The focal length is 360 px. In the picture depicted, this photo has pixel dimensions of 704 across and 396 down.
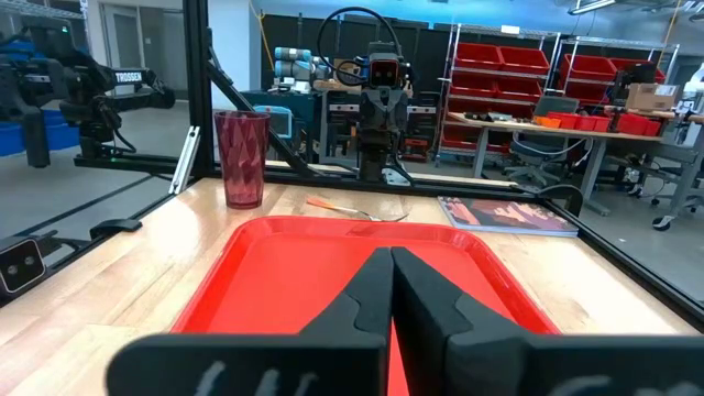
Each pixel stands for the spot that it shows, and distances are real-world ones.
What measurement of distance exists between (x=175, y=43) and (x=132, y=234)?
502.0 cm

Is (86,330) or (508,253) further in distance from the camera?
(508,253)

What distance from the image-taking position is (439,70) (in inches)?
151.01

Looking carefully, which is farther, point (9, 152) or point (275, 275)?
point (9, 152)

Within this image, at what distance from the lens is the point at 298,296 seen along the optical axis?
38.4 centimetres

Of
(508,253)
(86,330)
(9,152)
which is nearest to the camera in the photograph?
(86,330)

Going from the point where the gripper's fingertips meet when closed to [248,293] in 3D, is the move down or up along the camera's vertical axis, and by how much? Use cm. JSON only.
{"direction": "down", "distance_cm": 8.2}

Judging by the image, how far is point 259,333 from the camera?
32.3 centimetres

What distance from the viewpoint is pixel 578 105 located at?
3.18 meters

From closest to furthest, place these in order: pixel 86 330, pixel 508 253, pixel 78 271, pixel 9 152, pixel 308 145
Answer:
pixel 86 330 → pixel 78 271 → pixel 508 253 → pixel 308 145 → pixel 9 152

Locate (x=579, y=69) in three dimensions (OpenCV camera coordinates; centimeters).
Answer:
(227.7, -130.6, 355.6)

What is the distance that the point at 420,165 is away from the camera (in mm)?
3852

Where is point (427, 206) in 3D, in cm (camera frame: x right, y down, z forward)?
(14.1, 1.4, 68.2)

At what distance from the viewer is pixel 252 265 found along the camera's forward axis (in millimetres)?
433

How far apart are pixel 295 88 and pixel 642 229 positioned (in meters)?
2.98

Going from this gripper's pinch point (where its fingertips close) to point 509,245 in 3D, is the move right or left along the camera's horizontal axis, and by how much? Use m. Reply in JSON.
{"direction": "right", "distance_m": 0.230}

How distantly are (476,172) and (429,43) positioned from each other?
1.50 metres

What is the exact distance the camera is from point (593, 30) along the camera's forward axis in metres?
3.90

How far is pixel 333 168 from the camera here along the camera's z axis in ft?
2.73

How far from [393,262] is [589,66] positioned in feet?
14.41

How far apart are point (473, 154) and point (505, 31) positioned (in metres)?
1.33

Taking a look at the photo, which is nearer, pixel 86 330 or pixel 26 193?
pixel 86 330

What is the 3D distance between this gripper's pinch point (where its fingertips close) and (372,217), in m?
0.50

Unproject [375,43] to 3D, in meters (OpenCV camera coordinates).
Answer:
(0.038, -0.266, 0.606)

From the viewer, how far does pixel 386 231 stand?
0.54 m

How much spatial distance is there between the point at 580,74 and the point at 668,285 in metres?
3.87

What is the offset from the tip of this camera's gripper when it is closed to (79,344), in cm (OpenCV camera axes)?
(-24.0, 10.4, 18.6)
